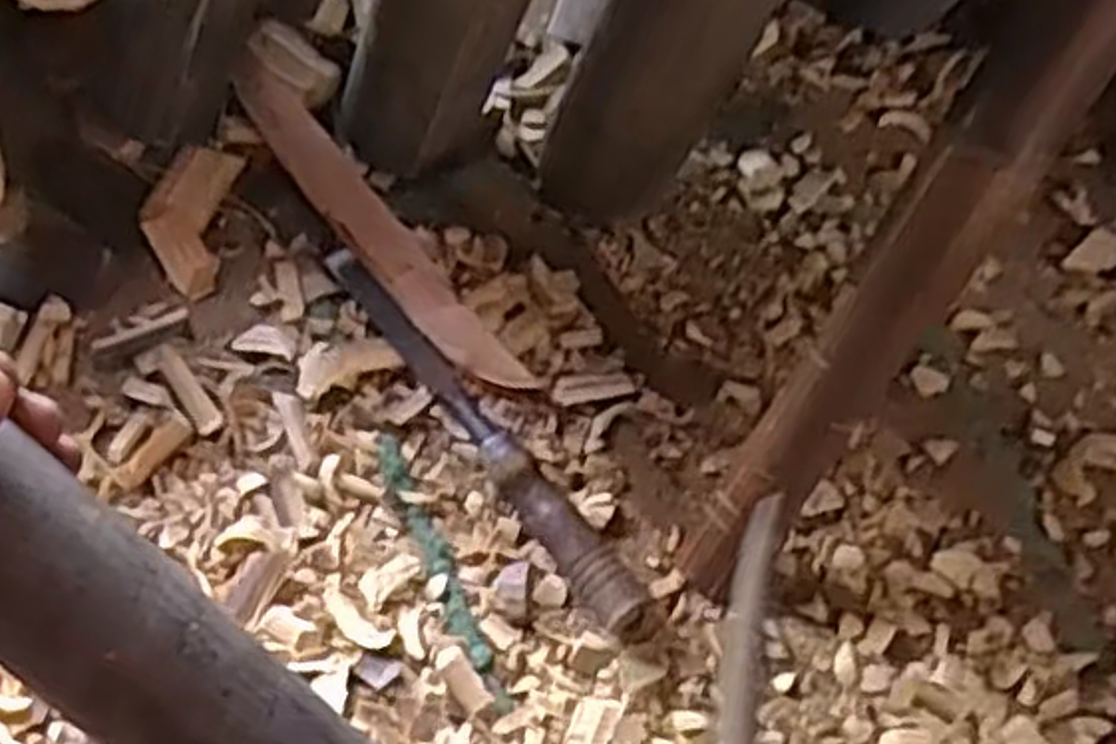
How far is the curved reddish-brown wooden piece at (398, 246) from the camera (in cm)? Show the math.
Edge pixels: (240, 63), (510, 391)
Real size ≈ 22.5 cm
Size in pixels = √((510 - 240)² + (391 - 63)²) = 425 px
Focal length ≈ 1260 px
Distance = focal length · real size / size in pixels = 1260 · 22.5 / 425 = 66.7 cm
